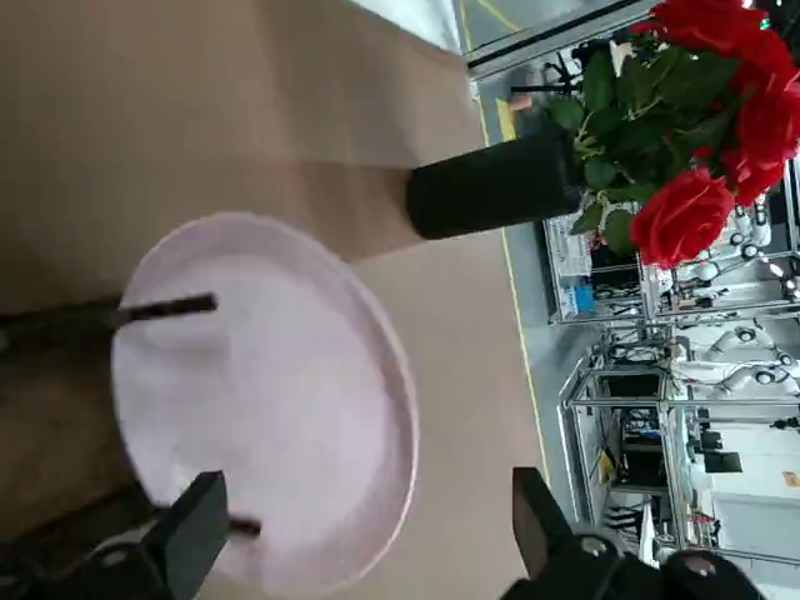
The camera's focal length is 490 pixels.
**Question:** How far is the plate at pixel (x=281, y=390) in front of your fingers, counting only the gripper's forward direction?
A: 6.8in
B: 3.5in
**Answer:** B

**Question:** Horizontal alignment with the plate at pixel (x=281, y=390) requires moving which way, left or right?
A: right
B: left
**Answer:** B

